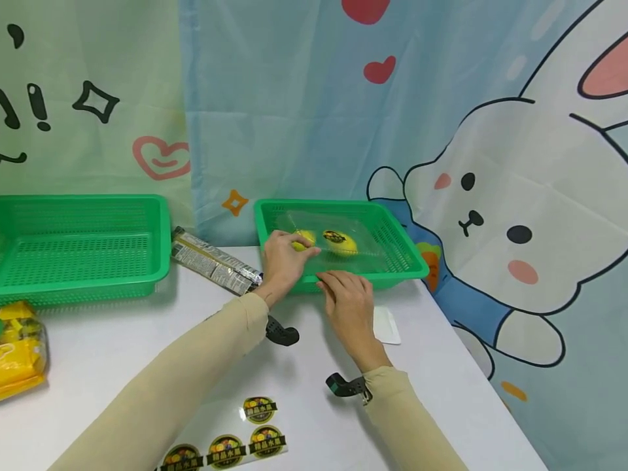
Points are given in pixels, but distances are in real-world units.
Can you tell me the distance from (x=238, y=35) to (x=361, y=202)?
49.3cm

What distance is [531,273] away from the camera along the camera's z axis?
643mm

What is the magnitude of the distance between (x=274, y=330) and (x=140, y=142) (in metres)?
0.46

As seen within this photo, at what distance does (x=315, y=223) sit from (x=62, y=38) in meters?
0.60

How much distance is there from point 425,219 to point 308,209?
0.866ft

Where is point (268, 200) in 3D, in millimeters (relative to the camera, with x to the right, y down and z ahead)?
(-107, -92, 752)

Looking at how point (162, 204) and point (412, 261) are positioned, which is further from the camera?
point (412, 261)

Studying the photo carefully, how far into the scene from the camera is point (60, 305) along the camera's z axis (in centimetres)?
53.3

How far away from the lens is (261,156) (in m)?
0.65

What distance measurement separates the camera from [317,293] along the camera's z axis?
690 millimetres

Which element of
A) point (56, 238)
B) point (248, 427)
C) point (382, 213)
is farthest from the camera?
point (382, 213)

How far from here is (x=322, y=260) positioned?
30.01 inches

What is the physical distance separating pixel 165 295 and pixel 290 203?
0.36 m

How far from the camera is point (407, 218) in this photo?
2.604 ft

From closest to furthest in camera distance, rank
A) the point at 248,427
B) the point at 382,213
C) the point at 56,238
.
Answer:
1. the point at 248,427
2. the point at 56,238
3. the point at 382,213

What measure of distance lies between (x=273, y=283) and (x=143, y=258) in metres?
0.34

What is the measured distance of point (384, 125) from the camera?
672 mm

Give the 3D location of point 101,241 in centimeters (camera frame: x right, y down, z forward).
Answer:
(-46.2, 1.4, 65.3)

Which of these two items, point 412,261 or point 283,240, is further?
point 412,261

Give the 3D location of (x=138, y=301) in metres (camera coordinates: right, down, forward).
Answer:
(-0.329, 0.137, 0.570)

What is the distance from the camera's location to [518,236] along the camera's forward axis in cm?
64.9

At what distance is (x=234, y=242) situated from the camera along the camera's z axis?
0.84 m

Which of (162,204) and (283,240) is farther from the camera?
(162,204)
